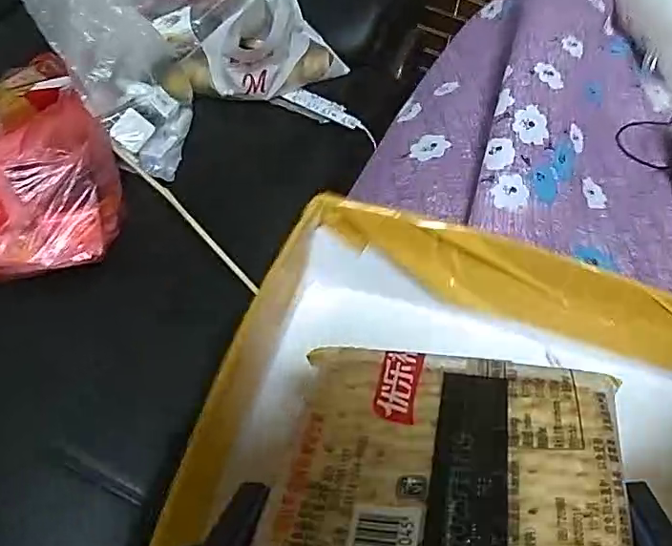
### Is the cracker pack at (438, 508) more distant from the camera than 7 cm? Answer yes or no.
yes

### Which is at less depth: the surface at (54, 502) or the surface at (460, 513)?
the surface at (460, 513)

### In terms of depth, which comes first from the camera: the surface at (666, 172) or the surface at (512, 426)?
the surface at (512, 426)

